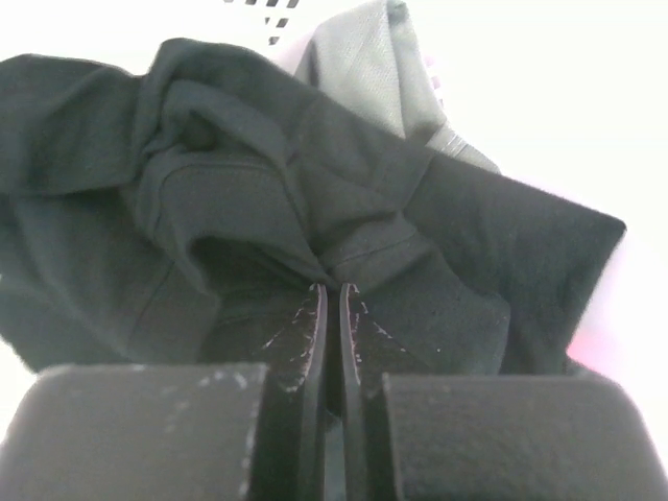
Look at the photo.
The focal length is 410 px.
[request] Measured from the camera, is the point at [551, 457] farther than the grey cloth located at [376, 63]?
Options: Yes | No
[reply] No
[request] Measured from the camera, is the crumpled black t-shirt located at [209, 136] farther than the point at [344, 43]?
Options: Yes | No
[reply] No
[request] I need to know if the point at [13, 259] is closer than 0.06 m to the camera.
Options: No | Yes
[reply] No
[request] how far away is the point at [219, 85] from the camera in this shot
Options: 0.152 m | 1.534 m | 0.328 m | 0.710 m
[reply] 0.152 m
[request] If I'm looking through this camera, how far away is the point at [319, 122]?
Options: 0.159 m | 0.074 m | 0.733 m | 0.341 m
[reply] 0.159 m
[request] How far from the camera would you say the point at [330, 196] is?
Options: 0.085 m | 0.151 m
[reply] 0.151 m
